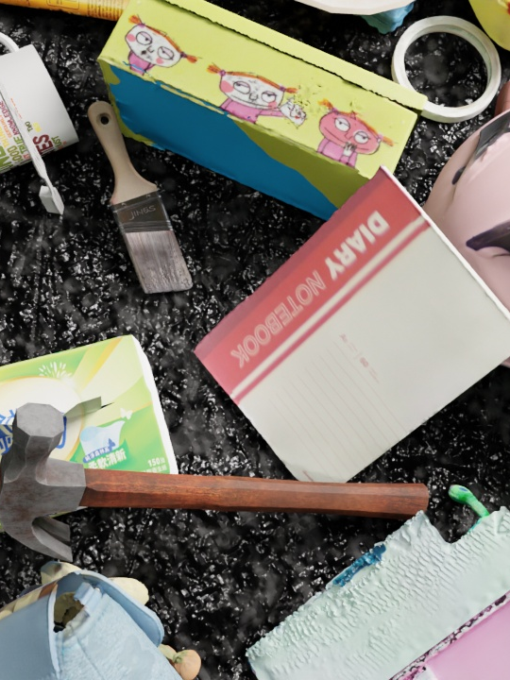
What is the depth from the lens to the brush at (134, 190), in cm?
65.0
